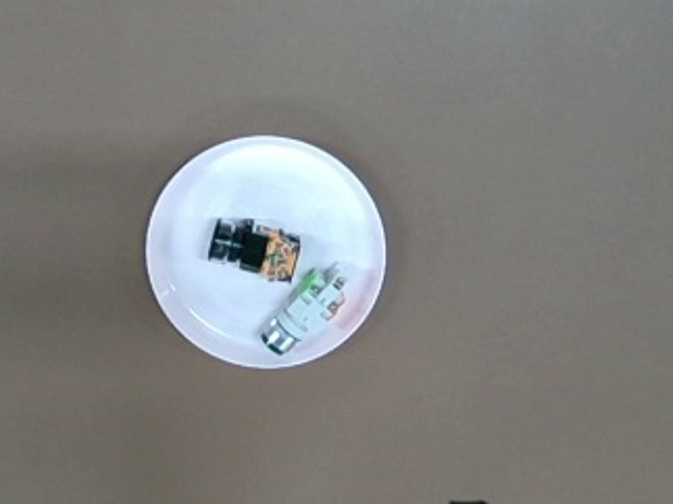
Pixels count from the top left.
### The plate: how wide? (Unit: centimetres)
The plate has a width of 18.3 centimetres.

